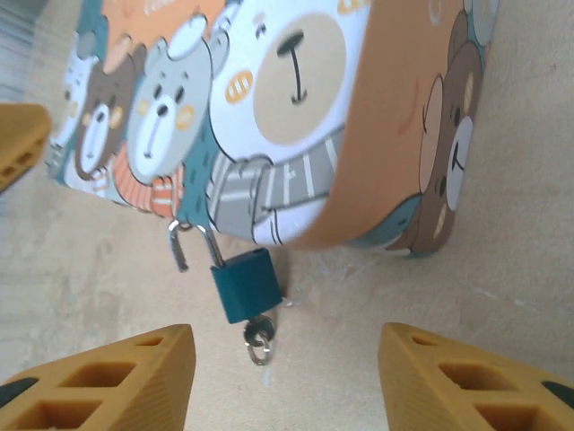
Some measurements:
**Would you be wrong to say the shackle is in neither the centre nor the right of the picture?**
No

**Which image direction, left or right, takes a centred tool away from the shackle?**
Right

